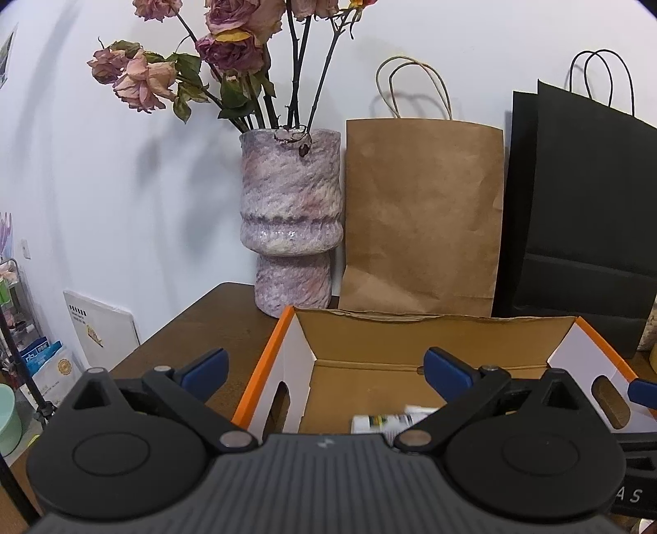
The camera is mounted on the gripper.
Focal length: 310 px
In camera coordinates, the spot at pixel (341,346) has a depth of 30.3 cm.
The z-distance from the camera to the mottled pink vase near (292,214) is 33.2 cm.
The camera is separated from the spot at pixel (147,158) by 50.3 cm.
The spot at pixel (230,381) and the mottled pink vase near (292,214) sit about 19.0 cm from each other.
The distance from the camera to the spot at pixel (309,62) comes out to 37.1 cm.
The distance between the lens and the spot at pixel (538,91) is 22.7 cm.
The z-distance from the camera to the spot at pixel (386,245) is 38.1 cm.
